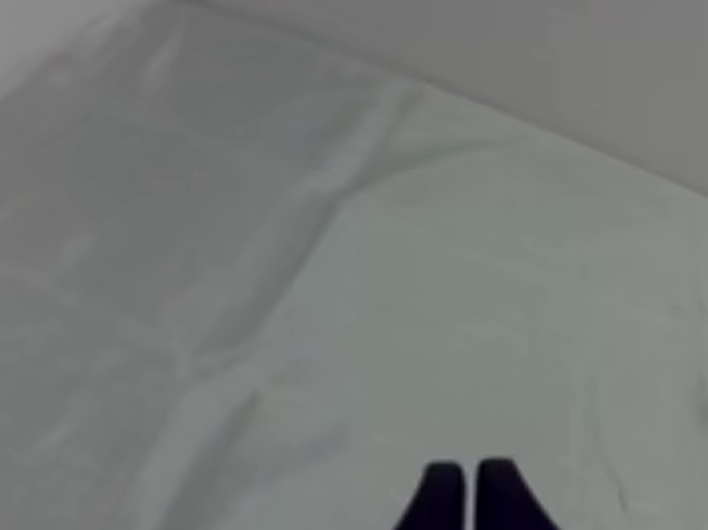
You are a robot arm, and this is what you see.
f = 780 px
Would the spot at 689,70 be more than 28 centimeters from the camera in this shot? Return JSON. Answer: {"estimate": true}
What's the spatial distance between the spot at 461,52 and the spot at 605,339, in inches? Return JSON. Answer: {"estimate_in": 12}
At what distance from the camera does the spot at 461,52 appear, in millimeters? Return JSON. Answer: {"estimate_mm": 627}
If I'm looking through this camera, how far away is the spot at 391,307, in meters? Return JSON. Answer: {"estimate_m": 0.42}
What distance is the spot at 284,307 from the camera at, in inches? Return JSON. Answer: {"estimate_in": 16}
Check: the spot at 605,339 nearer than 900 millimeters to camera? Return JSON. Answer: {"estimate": true}
